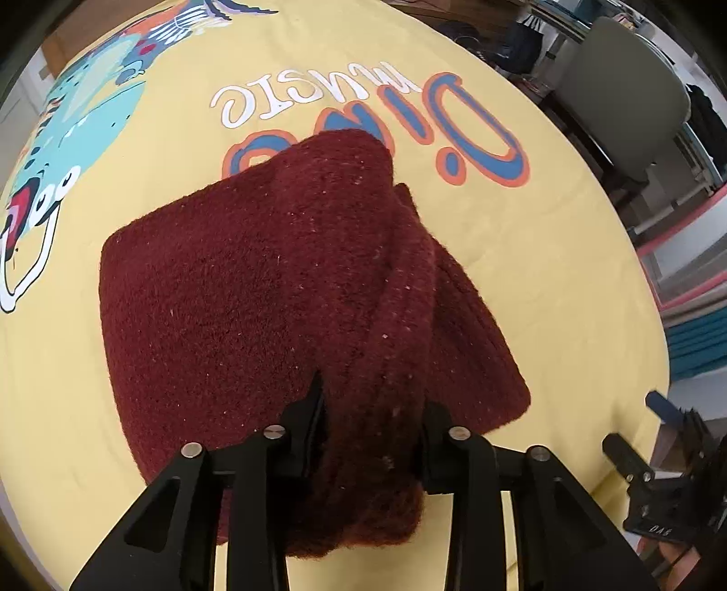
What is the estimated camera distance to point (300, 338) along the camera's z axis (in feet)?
0.42

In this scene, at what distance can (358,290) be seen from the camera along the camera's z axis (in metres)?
0.12

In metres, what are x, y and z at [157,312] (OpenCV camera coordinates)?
(-0.117, 0.002, 0.125)

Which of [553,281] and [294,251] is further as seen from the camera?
[553,281]

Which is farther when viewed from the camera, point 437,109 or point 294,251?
point 437,109

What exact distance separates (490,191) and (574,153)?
0.27 metres

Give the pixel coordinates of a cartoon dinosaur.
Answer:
(82, 118)

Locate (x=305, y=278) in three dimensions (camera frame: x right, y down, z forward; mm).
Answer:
(-30, -14, 130)

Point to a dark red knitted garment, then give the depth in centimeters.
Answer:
[255,291], 13.3 centimeters

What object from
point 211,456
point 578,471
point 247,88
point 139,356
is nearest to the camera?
point 211,456

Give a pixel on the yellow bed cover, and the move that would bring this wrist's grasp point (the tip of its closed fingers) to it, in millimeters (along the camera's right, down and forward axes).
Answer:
(523, 255), offset (147, -85, 107)

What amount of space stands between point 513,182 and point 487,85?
0.839ft

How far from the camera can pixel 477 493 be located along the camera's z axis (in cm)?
5.3

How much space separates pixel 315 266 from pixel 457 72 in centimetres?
46.7

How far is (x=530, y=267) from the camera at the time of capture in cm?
23.6

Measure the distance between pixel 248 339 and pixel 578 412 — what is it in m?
0.29

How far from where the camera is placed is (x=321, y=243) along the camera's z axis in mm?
131

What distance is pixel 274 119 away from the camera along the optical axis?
0.25m

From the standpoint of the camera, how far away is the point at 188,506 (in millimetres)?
44

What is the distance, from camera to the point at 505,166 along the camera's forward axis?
26.9 centimetres
